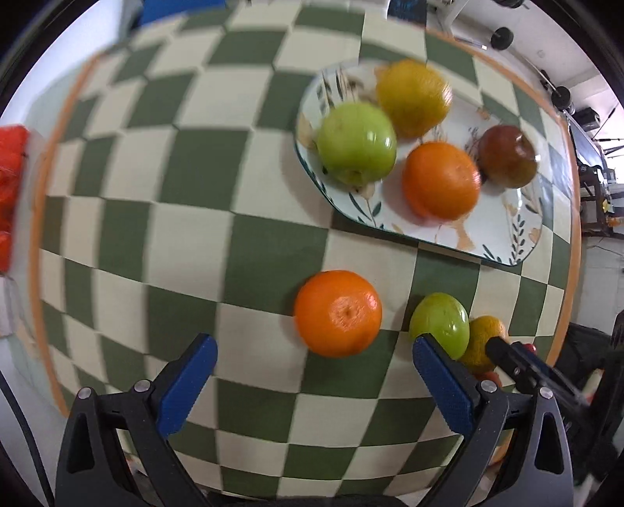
The camera is separated from point (237, 275) by 19.0cm.
Measured from the camera, point (182, 282) sits behind point (443, 89) by 6.2cm.
Looking through the camera, point (155, 243) is about 18.2cm away.
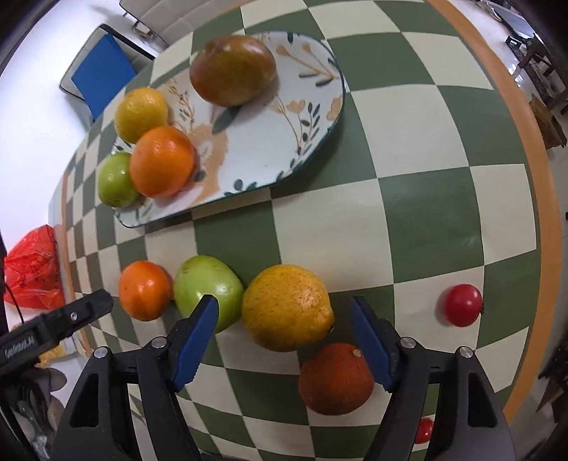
The camera is separated from point (142, 236) by 22.1cm.
Measured from the camera, point (109, 343) sits behind point (411, 331) by 15.4cm.
Looking through the camera, point (354, 284) is about 15.0cm away.
